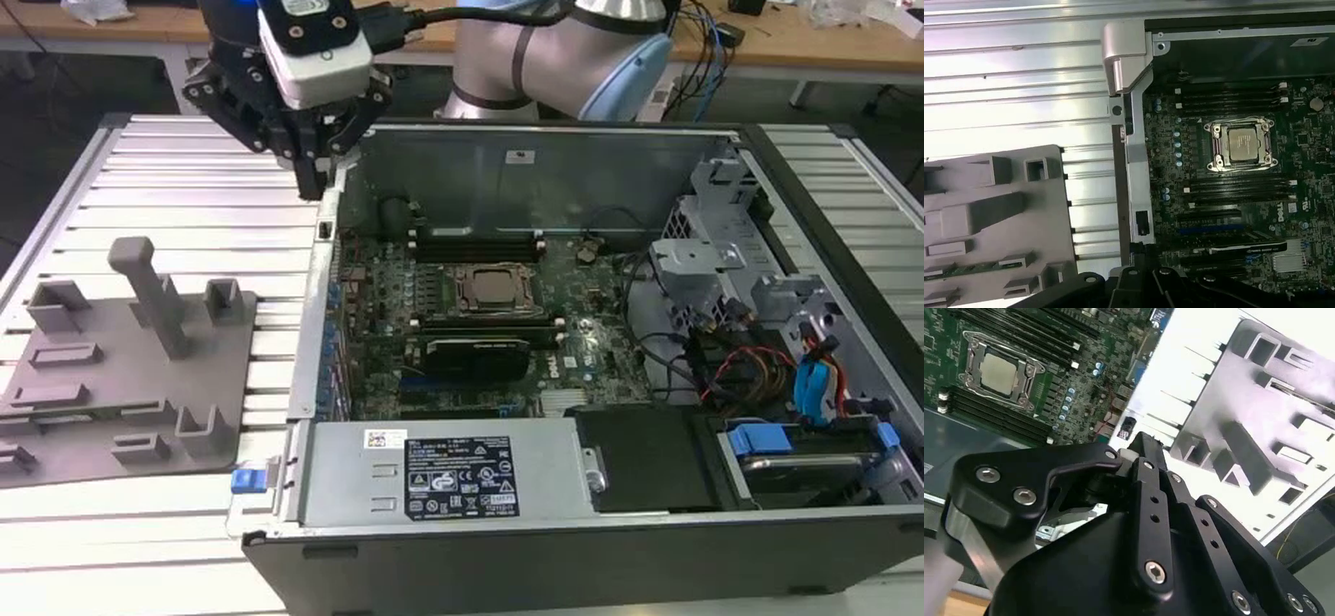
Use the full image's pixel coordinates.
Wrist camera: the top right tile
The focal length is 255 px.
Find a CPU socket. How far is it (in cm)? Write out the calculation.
Location: (1243, 144)
Endpoints: (1212, 146), (1270, 142)
Size in pixels = √((1270 - 1212)² + (146 - 142)²) = 58 px
Real size ≈ 8.3 cm
Distance from the camera = focal length · real size / size in pixels = 255 · 8.3 / 58 = 36.5 cm
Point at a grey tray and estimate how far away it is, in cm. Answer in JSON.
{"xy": [1046, 218], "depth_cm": 36.3}
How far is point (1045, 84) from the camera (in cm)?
37.7
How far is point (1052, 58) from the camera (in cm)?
37.8
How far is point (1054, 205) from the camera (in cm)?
36.5
